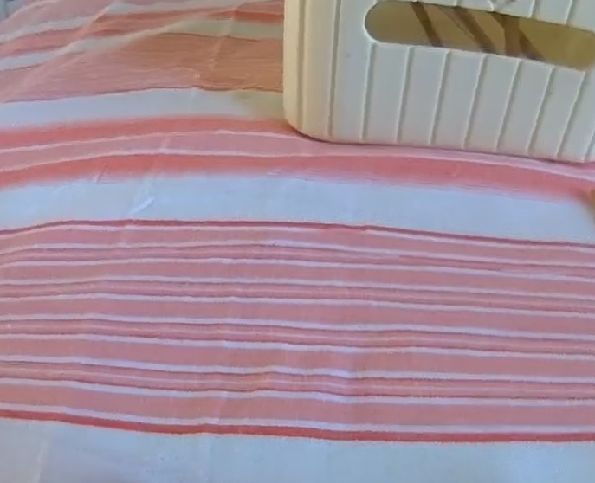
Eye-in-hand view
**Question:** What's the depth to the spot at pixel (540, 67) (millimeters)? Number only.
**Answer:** 197

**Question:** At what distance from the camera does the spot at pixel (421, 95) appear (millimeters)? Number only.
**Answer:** 213

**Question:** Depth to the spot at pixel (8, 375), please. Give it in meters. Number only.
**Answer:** 0.145

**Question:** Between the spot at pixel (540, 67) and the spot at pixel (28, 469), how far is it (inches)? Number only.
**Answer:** 9.0

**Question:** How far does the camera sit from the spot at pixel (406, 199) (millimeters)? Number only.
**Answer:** 198

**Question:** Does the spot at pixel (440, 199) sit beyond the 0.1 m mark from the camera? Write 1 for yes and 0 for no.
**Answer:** 1

